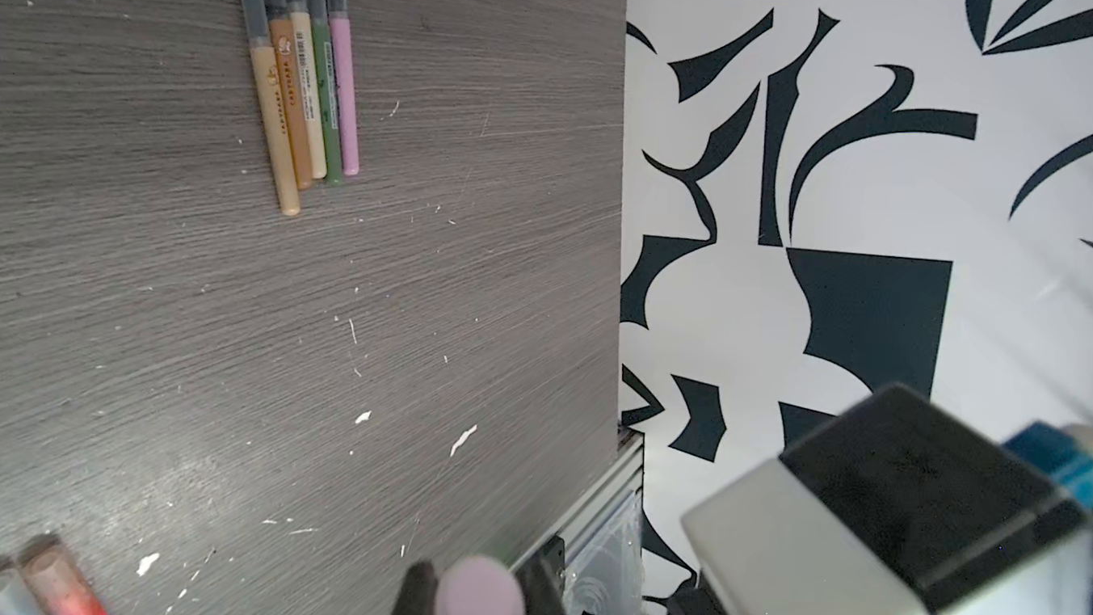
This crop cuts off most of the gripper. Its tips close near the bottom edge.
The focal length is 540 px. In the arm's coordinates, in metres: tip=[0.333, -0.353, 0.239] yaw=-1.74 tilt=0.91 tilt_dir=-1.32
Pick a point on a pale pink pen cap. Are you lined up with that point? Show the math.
Pale pink pen cap: pixel (51, 571)
Spot straight below the gripper: (76, 366)
Error right in the picture ≈ -0.018 m
Error up in the picture ≈ -0.078 m
Picture right, in the arm's axes = (cos(yaw), sin(yaw)) = (cos(-1.74), sin(-1.74)) = (-0.168, -0.986)
Picture up, in the arm's axes = (-sin(yaw), cos(yaw)) = (0.986, -0.168)
Move = error right × picture right + error up × picture up = -0.018 × (-0.168, -0.986) + (-0.078) × (0.986, -0.168) = (-0.074, 0.031) m
Goal = tip + move = (0.333, -0.353) + (-0.074, 0.031) = (0.259, -0.322) m
Length of the move = √((-0.074)² + 0.031²) = 0.080 m
Lined up (within 0.02 m)? 0.080 ≥ 0.02, so no
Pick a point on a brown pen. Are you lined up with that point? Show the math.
Brown pen: pixel (283, 33)
Spot straight below the gripper: (76, 366)
Error right in the picture ≈ 0.098 m
Error up in the picture ≈ 0.148 m
Picture right, in the arm's axes = (cos(yaw), sin(yaw)) = (cos(-1.74), sin(-1.74)) = (-0.168, -0.986)
Picture up, in the arm's axes = (-sin(yaw), cos(yaw)) = (0.986, -0.168)
Move = error right × picture right + error up × picture up = 0.098 × (-0.168, -0.986) + 0.148 × (0.986, -0.168) = (0.129, -0.121) m
Goal = tip + move = (0.333, -0.353) + (0.129, -0.121) = (0.462, -0.474) m
Length of the move = √(0.129² + (-0.121)²) = 0.177 m
Lined up (within 0.02 m)? 0.177 ≥ 0.02, so no
